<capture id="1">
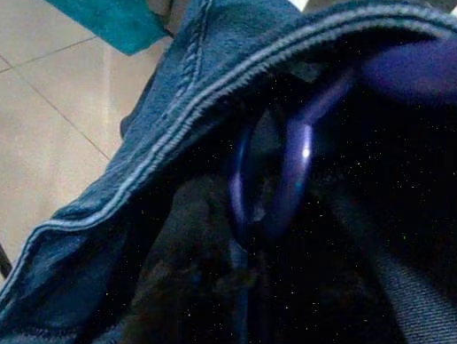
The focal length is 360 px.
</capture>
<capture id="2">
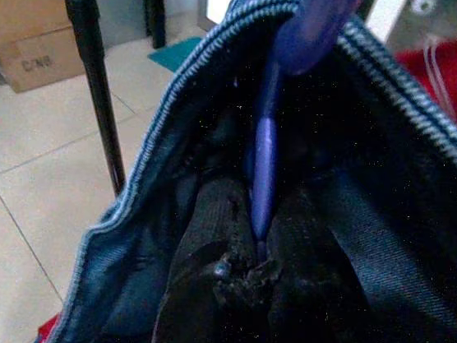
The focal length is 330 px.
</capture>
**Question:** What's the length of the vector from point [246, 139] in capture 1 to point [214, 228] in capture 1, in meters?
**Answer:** 0.023

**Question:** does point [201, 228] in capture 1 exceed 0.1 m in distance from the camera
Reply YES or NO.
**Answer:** NO.

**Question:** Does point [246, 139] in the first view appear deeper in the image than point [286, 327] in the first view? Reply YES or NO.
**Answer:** YES.

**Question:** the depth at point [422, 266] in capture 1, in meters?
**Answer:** 0.080

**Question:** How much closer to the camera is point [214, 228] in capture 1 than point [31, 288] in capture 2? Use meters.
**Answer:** 0.754

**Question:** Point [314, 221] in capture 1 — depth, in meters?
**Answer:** 0.070

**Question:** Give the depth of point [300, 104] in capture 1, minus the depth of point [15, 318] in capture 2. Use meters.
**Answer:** -0.706

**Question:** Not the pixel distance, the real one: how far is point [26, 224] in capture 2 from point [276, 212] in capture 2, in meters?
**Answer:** 1.047

